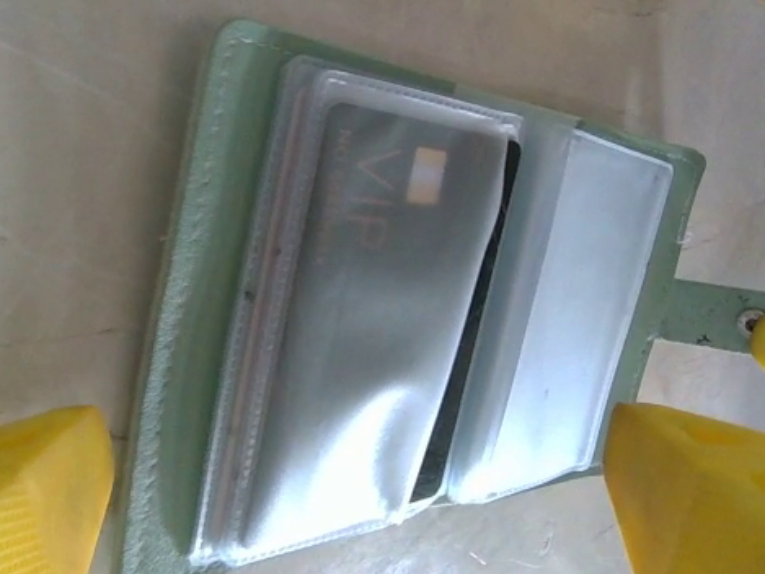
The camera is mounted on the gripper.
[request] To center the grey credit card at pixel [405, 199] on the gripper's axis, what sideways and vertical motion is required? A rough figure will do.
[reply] right: 1 cm and up: 2 cm
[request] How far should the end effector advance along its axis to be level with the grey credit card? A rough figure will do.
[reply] 4 cm
